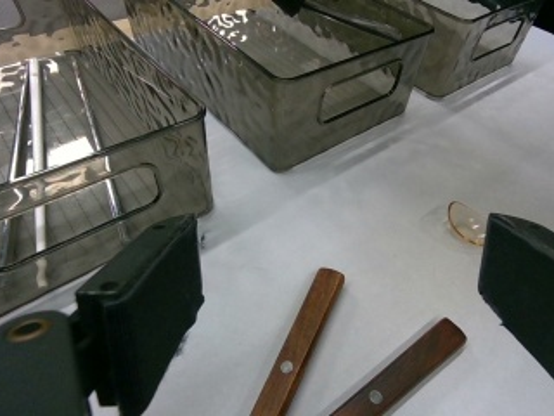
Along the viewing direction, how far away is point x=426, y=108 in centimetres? 34.2
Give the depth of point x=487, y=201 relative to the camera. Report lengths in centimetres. 26.4
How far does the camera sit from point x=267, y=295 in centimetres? 21.3
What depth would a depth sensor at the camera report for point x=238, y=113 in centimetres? 28.1
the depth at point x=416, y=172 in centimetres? 28.3
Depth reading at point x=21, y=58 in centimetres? 36.4
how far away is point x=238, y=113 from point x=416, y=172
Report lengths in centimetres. 14.3
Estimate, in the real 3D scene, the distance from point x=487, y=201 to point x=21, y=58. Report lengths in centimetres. 42.1
